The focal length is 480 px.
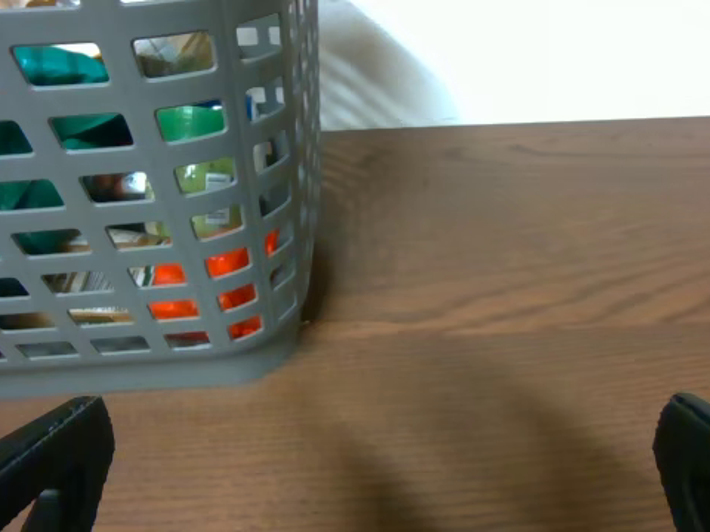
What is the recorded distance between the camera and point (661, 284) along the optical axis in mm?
330

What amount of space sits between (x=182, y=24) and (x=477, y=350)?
0.234 meters

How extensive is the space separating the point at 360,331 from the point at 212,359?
0.095 m

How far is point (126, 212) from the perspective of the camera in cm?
20.3

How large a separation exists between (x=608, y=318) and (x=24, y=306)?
33.5 centimetres

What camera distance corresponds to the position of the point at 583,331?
0.991 ft

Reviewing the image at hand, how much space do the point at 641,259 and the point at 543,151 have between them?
0.202 m

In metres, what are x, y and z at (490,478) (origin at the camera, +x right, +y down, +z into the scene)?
(0.067, 0.105, 0.232)

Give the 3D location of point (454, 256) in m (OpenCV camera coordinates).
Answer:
(0.080, -0.008, 0.378)

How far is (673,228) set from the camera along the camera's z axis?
382 mm

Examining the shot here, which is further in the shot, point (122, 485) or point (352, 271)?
point (352, 271)

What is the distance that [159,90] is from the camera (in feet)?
0.556

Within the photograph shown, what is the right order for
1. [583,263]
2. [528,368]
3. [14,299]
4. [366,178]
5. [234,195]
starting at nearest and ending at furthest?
[234,195] → [14,299] → [528,368] → [583,263] → [366,178]

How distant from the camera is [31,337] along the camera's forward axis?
0.254m

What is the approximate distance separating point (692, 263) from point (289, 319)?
12.01 inches

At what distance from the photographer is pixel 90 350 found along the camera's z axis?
0.265 m

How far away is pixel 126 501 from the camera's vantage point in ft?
0.796

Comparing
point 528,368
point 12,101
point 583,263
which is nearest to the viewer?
point 12,101

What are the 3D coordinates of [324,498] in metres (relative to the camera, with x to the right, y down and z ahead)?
(-0.014, 0.113, 0.233)

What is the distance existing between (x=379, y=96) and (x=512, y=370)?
399 mm

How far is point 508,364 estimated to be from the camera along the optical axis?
0.942ft

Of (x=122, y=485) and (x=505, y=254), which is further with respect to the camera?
(x=505, y=254)

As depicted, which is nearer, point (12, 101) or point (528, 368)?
point (12, 101)
